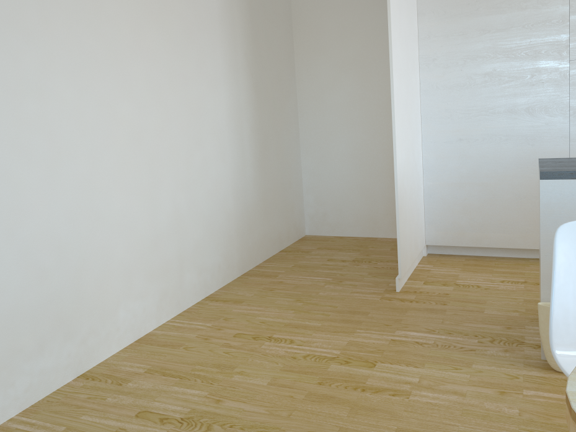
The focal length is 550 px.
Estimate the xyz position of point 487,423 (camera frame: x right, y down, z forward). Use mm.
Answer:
(816, 845, 2313)

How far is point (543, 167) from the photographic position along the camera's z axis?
2.79 meters

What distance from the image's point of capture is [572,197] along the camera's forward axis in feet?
8.56

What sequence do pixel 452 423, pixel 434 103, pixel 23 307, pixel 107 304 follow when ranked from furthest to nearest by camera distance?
pixel 434 103, pixel 107 304, pixel 23 307, pixel 452 423

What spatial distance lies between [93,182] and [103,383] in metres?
1.06

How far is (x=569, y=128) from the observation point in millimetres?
4140

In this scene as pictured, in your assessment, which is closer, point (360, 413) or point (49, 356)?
point (360, 413)

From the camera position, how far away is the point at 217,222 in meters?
4.22

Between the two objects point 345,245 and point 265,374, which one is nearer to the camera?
point 265,374

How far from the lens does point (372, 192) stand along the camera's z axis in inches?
216

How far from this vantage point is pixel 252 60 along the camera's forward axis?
4.69 metres

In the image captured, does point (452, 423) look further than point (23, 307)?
No

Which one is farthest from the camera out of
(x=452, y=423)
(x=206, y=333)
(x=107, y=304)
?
(x=206, y=333)

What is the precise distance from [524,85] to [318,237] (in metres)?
2.48

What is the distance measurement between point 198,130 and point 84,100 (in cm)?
111

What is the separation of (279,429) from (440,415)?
0.68m

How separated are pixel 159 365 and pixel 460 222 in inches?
109

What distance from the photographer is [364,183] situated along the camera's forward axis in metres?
5.50

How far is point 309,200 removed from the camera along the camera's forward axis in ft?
19.0

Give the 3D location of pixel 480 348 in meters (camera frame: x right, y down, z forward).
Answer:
(1.02, 0.70, 2.99)

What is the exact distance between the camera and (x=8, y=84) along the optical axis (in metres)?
2.49

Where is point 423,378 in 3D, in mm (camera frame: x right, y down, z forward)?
(650, 780, 2705)

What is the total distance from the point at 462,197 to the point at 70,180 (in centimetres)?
309
